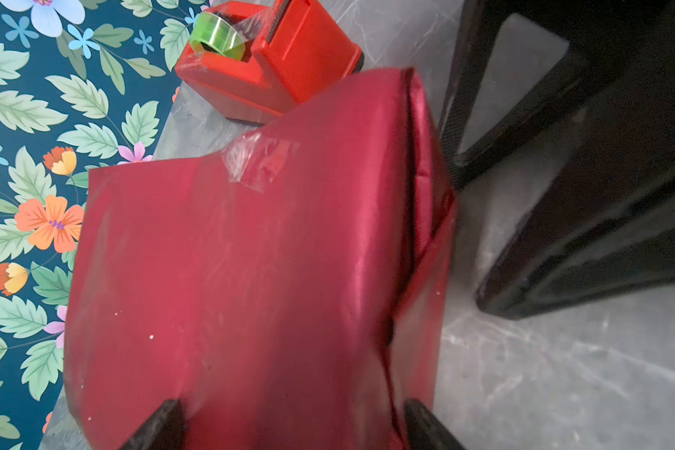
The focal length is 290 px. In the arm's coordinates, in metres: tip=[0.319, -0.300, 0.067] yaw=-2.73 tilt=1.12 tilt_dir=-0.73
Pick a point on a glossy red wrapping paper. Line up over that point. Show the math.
Glossy red wrapping paper: pixel (263, 259)
Spot straight below the gripper: (293, 418)
Gap right in the image ≈ 0.010 m, ignoring height (the point only appears left of the landing spot because of the viewpoint)
Gap up in the image ≈ 0.041 m
Image right, in the arm's axes = (cos(yaw), sin(yaw)) = (cos(-2.73), sin(-2.73)) = (-0.916, -0.400)
Image up, in the arm's axes = (-sin(yaw), cos(yaw)) = (0.400, -0.916)
Move = gap right × image right + gap up × image up = 0.010 × (-0.916, -0.400) + 0.041 × (0.400, -0.916) = (0.007, -0.042) m
Goal = tip + move = (0.319, -0.300) + (0.007, -0.042) = (0.326, -0.342) m
Distance to move = √(0.007² + (-0.042)²) = 0.043 m
Lined up already (within 0.02 m)? 0.043 ≥ 0.02, so no
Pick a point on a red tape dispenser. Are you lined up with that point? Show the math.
Red tape dispenser: pixel (298, 54)
Spot straight below the gripper: (293, 418)
Gap right in the image ≈ 0.008 m
Gap up in the image ≈ 0.176 m
Image right, in the arm's axes = (cos(yaw), sin(yaw)) = (cos(-2.73), sin(-2.73)) = (-0.916, -0.400)
Image up, in the arm's axes = (-sin(yaw), cos(yaw)) = (0.400, -0.916)
Move = gap right × image right + gap up × image up = 0.008 × (-0.916, -0.400) + 0.176 × (0.400, -0.916) = (0.063, -0.164) m
Goal = tip + move = (0.319, -0.300) + (0.063, -0.164) = (0.382, -0.464) m
Distance to move = √(0.063² + (-0.164)²) = 0.176 m
Lined up (within 0.02 m)? 0.176 ≥ 0.02, so no
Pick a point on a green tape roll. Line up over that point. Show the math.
Green tape roll: pixel (213, 36)
Spot straight below the gripper: (293, 418)
Gap right in the image ≈ -0.047 m
Gap up in the image ≈ 0.226 m
Image right, in the arm's axes = (cos(yaw), sin(yaw)) = (cos(-2.73), sin(-2.73)) = (-0.916, -0.400)
Image up, in the arm's axes = (-sin(yaw), cos(yaw)) = (0.400, -0.916)
Move = gap right × image right + gap up × image up = -0.047 × (-0.916, -0.400) + 0.226 × (0.400, -0.916) = (0.133, -0.188) m
Goal = tip + move = (0.319, -0.300) + (0.133, -0.188) = (0.452, -0.488) m
Distance to move = √(0.133² + (-0.188)²) = 0.230 m
Lined up already (within 0.02 m)? 0.230 ≥ 0.02, so no
